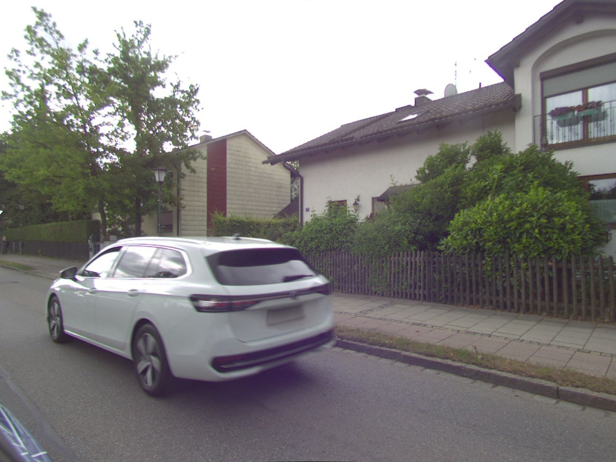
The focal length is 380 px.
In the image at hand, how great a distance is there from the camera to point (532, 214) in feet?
21.7

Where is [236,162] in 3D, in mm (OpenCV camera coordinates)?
(-4949, -4600, 26665)

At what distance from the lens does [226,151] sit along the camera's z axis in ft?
85.5

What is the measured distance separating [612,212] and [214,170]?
21461mm

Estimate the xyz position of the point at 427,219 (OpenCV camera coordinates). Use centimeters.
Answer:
(273, -25, 872)

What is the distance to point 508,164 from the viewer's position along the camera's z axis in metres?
7.83

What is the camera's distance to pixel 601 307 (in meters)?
5.88

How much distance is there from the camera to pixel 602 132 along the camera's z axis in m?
9.55

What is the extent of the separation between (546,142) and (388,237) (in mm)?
5466

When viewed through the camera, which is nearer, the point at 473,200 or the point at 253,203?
the point at 473,200

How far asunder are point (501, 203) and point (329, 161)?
29.8ft

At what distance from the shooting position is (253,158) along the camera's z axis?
91.1 feet

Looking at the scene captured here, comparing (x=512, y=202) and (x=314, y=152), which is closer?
(x=512, y=202)

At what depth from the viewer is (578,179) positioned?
7931 millimetres

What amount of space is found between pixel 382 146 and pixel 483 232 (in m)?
7.26

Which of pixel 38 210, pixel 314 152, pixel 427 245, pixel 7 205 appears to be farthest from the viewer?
pixel 7 205

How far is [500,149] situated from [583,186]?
178 centimetres

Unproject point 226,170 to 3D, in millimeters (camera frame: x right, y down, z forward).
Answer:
(-5507, -3958, 26060)

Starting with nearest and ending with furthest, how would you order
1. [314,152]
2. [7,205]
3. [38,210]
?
[314,152] → [38,210] → [7,205]

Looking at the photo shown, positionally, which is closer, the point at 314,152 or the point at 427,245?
the point at 427,245

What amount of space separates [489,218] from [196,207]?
20241 mm

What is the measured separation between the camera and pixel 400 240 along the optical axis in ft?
27.3

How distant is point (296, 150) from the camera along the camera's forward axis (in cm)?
1552
